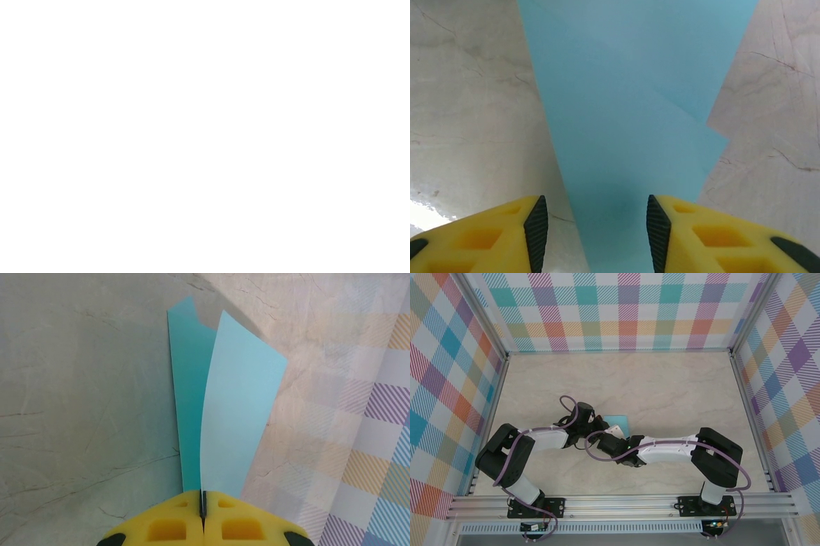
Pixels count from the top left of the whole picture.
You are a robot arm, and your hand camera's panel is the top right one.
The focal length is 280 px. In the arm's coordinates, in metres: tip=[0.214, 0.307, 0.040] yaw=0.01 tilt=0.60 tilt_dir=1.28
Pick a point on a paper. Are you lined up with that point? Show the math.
Paper: pixel (638, 77)
Where the gripper would land if lowered vertically: (583, 192)
Gap right in the image ≈ 0.027 m
Gap up in the image ≈ 0.052 m
Image right, in the arm's axes = (cos(yaw), sin(yaw)) = (cos(0.01), sin(0.01)) = (1.000, 0.010)
Image up, in the arm's axes = (-sin(yaw), cos(yaw)) = (-0.010, 1.000)
Move = gap right × image right + gap up × image up = 0.027 × (1.000, 0.010) + 0.052 × (-0.010, 1.000) = (0.026, 0.052) m
Target = tip + move = (0.214, 0.307) + (0.026, 0.052) = (0.240, 0.359) m
Length of the move = √(0.026² + 0.052²) = 0.058 m
Lined up (within 0.02 m)? 0.058 ≥ 0.02, so no
